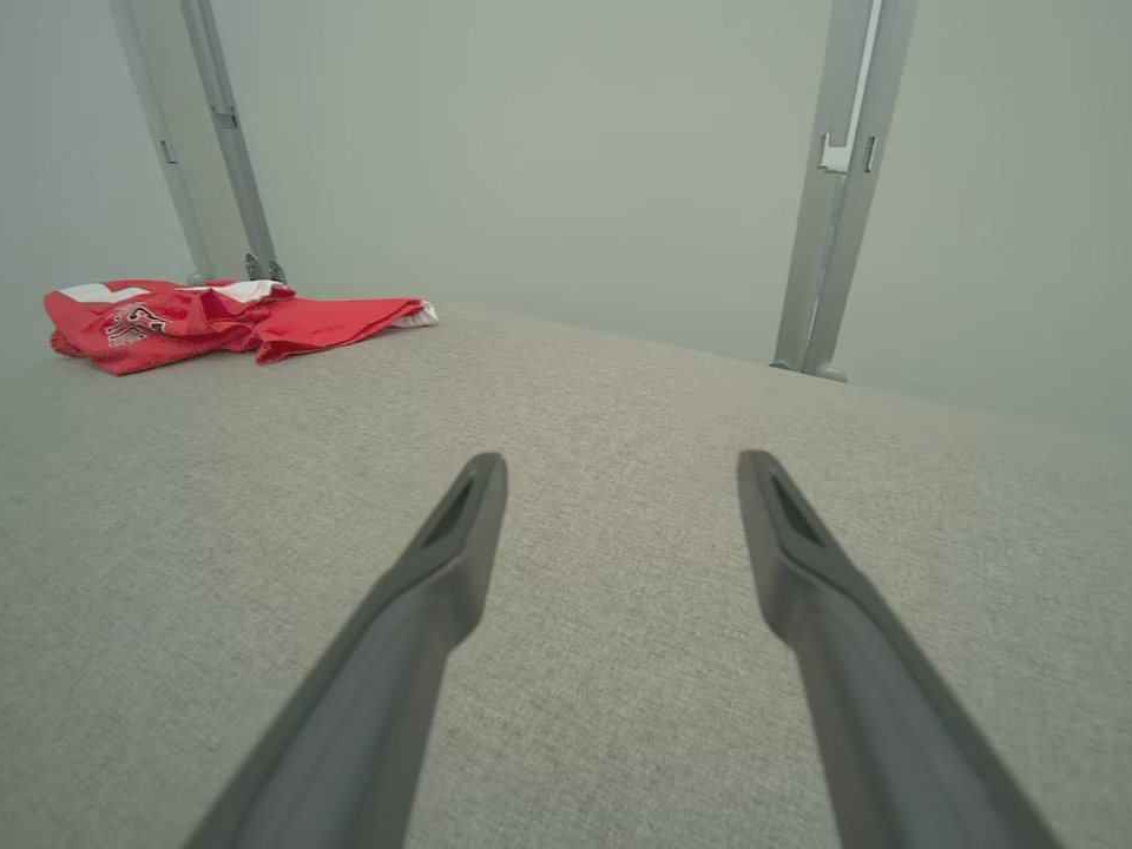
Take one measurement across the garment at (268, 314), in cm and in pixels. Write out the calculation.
Real size ≈ 29.4 cm
Opposite edges: (53, 333), (422, 302)
Size in pixels = sqrt((422 - 53)^2 + (333 - 302)^2) = 370 px
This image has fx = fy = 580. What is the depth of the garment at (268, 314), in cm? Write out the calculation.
Distance = focal length * real size / size in pixels = 580 * 29.4 / 370 = 46.1 cm
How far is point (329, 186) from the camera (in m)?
0.980
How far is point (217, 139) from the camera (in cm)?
100.1
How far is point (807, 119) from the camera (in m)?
0.611
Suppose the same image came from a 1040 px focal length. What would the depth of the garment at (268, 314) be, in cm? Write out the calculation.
Distance = focal length * real size / size in pixels = 1040 * 29.4 / 370 = 82.6 cm
